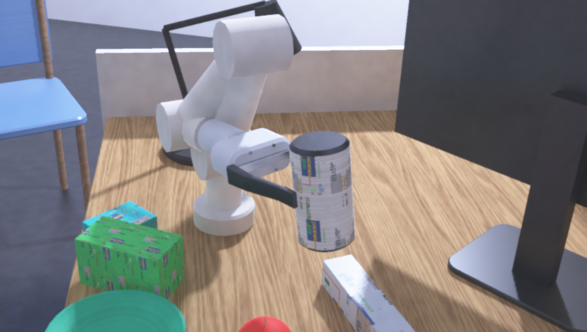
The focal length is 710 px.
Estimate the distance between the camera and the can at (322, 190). 753mm
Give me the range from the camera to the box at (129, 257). 911mm
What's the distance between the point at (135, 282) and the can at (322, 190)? 321mm
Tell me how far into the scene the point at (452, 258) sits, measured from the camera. 1033mm
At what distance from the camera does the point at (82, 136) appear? 2318mm
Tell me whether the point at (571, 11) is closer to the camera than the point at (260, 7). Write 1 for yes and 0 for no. 1
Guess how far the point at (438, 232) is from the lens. 1111mm
